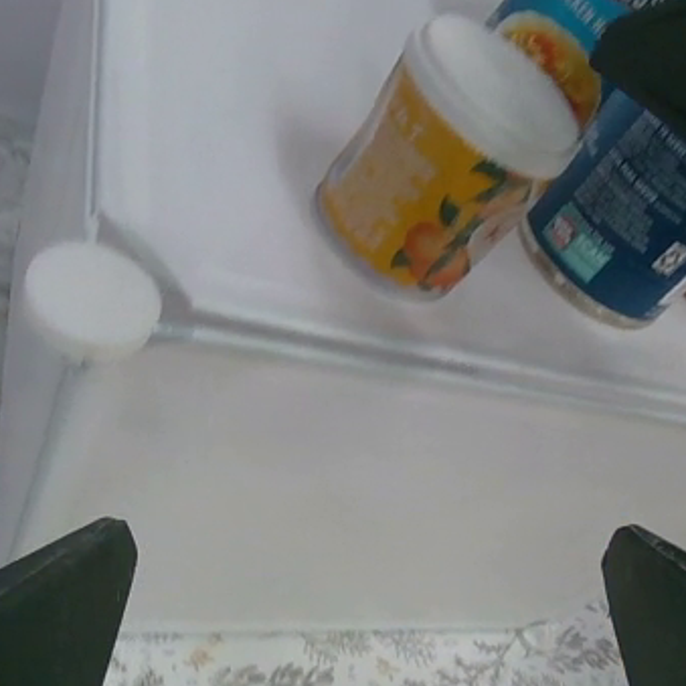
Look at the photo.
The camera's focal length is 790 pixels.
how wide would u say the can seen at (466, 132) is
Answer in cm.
6.2 centimeters, roughly.

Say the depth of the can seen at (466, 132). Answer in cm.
Somewhere near 23.6 centimeters.

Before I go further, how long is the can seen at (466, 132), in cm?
9.2 centimeters.

